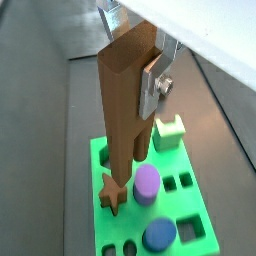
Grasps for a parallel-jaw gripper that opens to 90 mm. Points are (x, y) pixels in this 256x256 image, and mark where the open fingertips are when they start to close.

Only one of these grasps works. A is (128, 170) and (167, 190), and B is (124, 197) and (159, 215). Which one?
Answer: A

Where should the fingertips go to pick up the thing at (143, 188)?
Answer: [[129, 180], [162, 195]]

